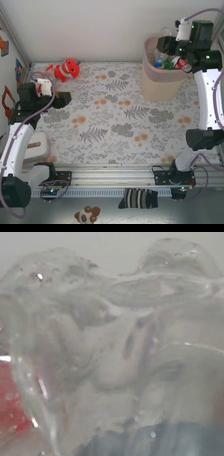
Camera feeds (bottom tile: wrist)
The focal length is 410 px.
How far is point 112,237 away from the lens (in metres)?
0.526

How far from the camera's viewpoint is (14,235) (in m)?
0.604

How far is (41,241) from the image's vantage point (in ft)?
1.933

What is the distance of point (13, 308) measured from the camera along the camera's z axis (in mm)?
93
